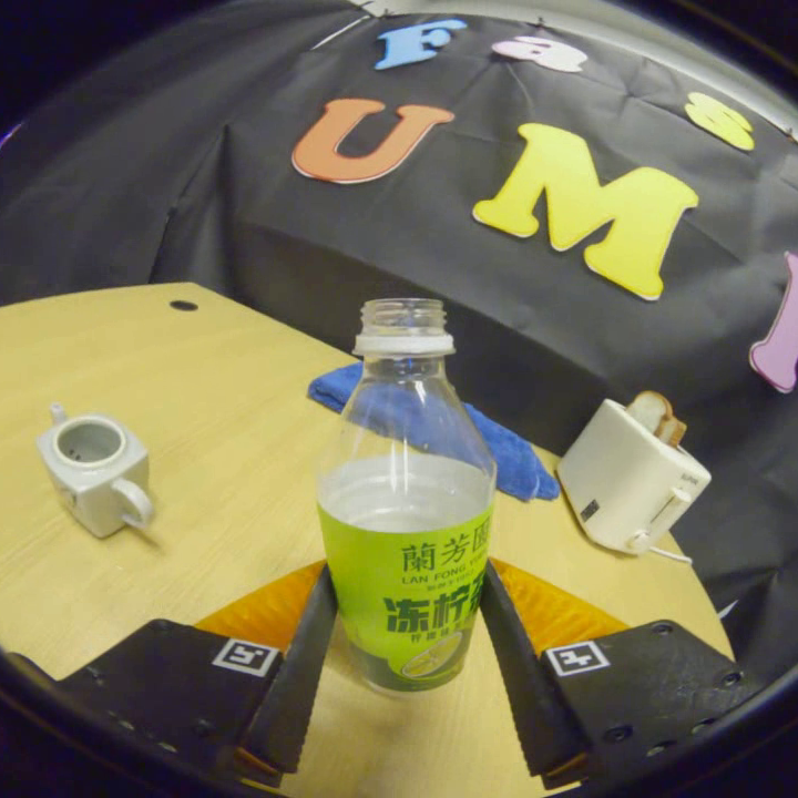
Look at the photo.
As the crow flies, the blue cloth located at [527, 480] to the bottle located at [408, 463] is 14.7 inches.
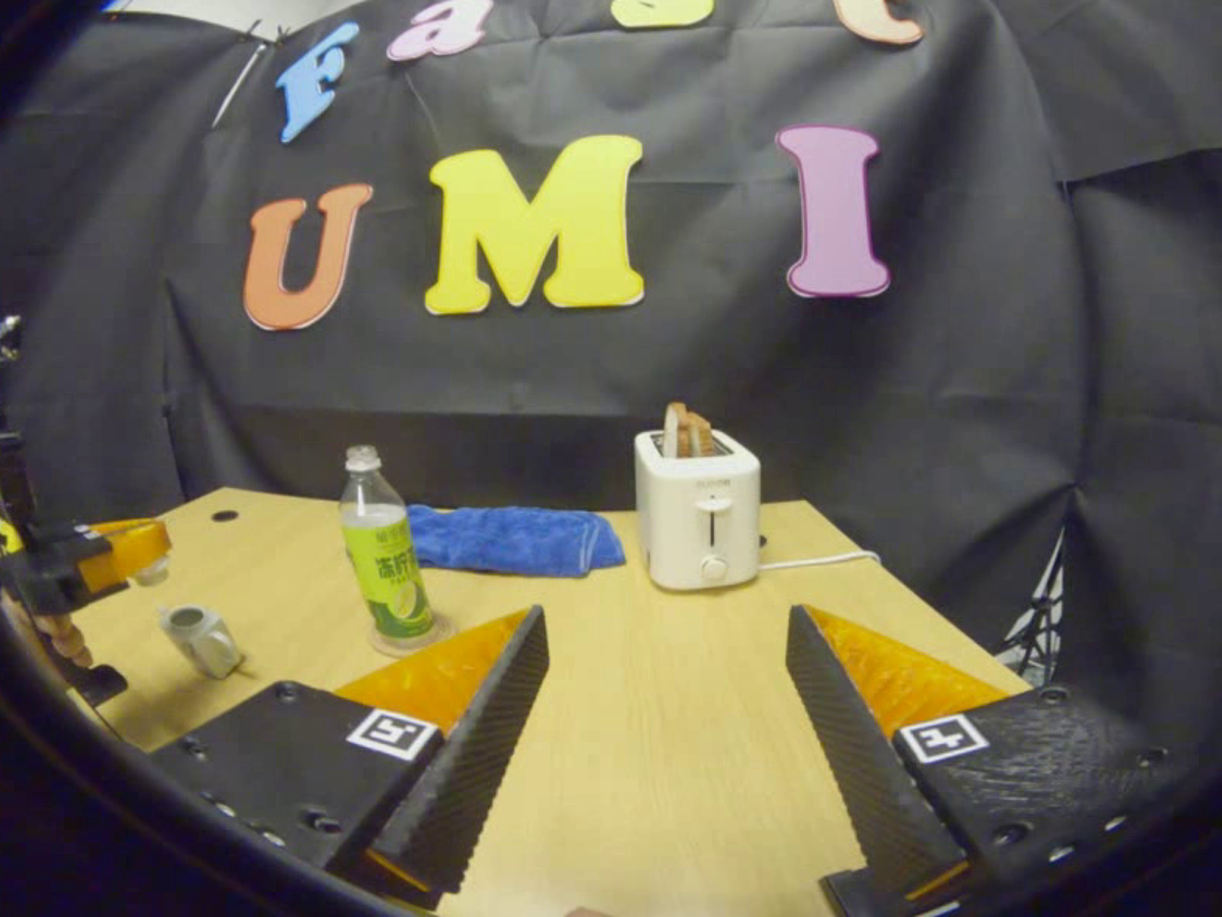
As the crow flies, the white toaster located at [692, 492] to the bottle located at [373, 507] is 12.8 inches.
